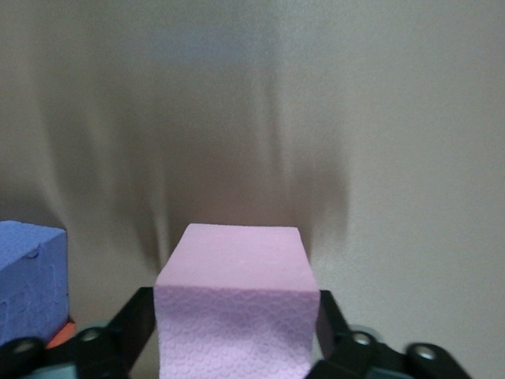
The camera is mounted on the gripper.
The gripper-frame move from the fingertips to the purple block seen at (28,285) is ten centimetres left, two centimetres up and two centimetres back.
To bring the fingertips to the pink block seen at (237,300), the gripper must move zero centimetres right, three centimetres up and five centimetres back.
